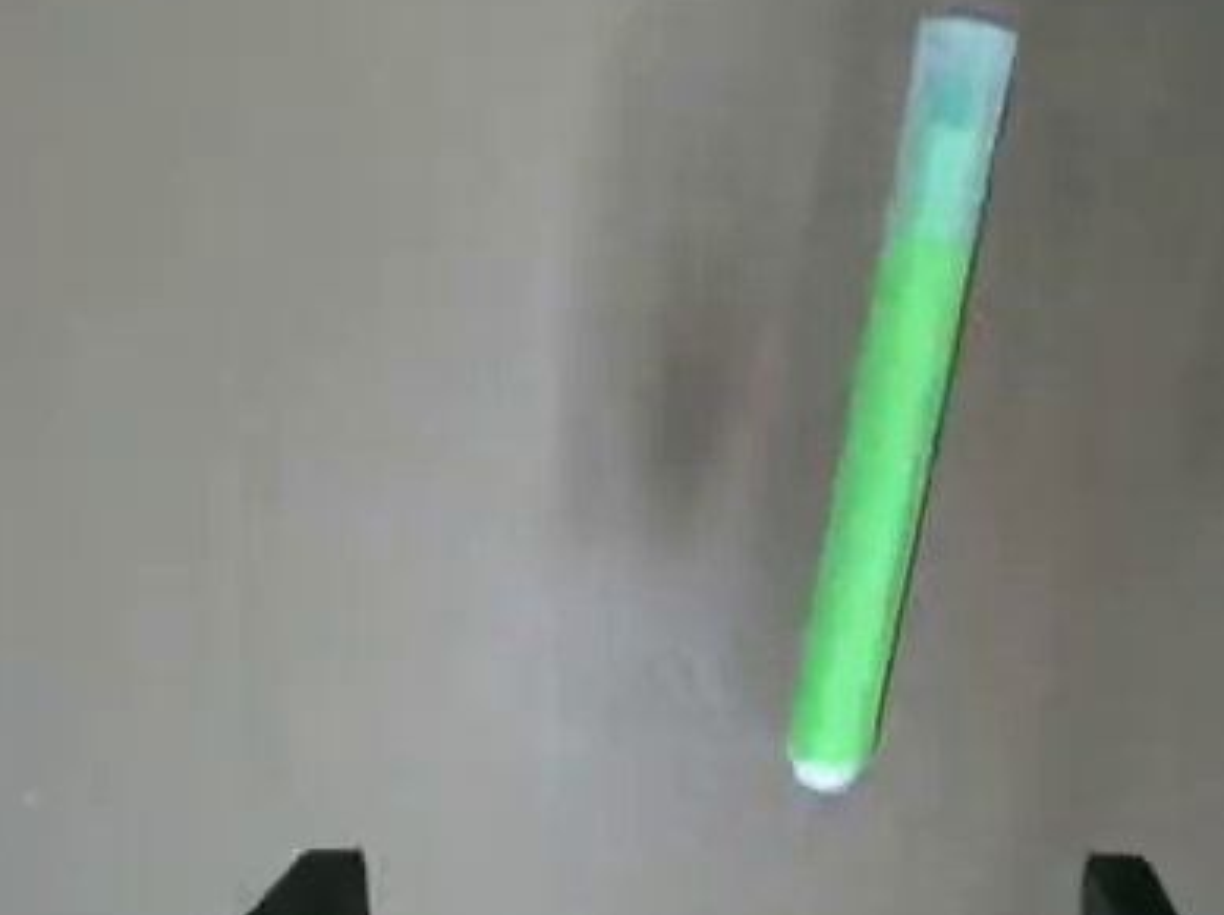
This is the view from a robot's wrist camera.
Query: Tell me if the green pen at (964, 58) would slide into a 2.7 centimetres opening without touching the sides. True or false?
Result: True.
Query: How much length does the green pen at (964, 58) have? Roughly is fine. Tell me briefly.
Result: 13 centimetres or so.
